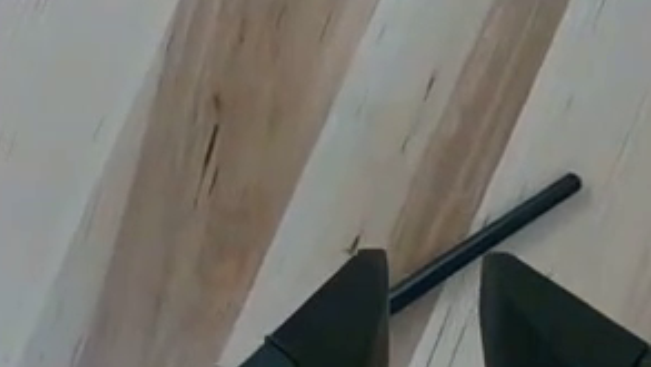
Seen from the camera, the thin dark handle at (521, 214) lies at a depth of 7.0 inches.
The camera sees the spot at pixel (234, 136) at a depth of 7.0 inches.
Along the camera's viewing axis, the spot at pixel (449, 363) is 7.2 inches out.
From the viewpoint of this photo, the spot at pixel (72, 150) is 7.0 inches away.
Straight-line distance, the spot at pixel (72, 150) to the thin dark handle at (521, 214): 4.4 inches.
The camera depth at the spot at pixel (296, 147) is 7.0 inches.
The spot at pixel (121, 43) appears at a camera distance of 6.9 inches.
